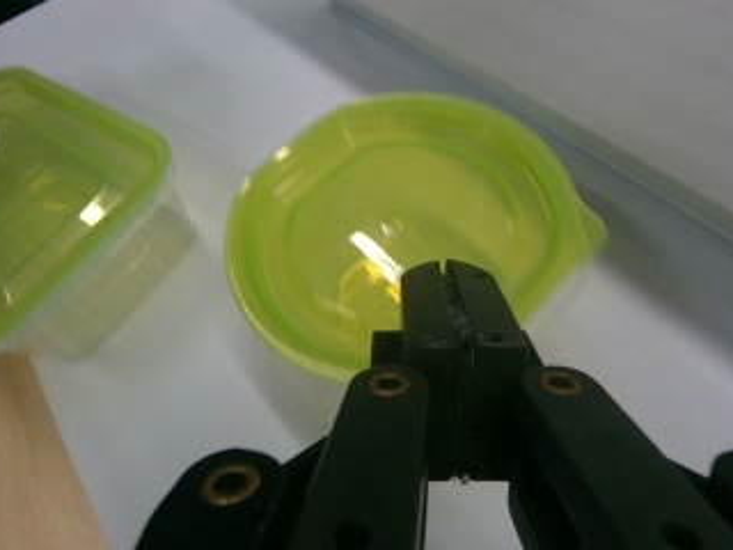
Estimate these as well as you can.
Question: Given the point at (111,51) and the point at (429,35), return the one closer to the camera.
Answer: The point at (429,35) is in front.

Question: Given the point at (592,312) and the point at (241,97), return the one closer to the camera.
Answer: The point at (592,312) is in front.

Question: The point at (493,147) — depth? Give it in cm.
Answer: It's about 17.9 centimetres away.

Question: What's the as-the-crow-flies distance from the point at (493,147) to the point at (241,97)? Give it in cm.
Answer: Somewhere around 17.4 centimetres.

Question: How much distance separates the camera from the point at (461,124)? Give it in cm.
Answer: It's roughly 18.3 centimetres from the lens.

